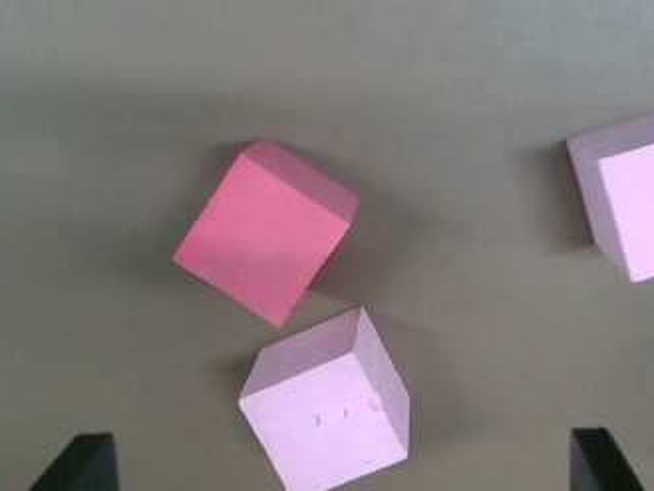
From the camera's viewpoint, the closer of the surface at (279, 249) and the surface at (84, 187) is the surface at (279, 249).
Looking through the camera, the surface at (539, 92) is about 38.1 centimeters away.
From the viewpoint of this photo, the surface at (313, 62) is 38.9 centimeters away.
Measured from the camera, the surface at (553, 92) is 38.0 centimeters away.
In camera coordinates, the surface at (124, 10) has a depth of 39.3 centimeters.
The surface at (470, 122) sits 38.9 centimeters from the camera.
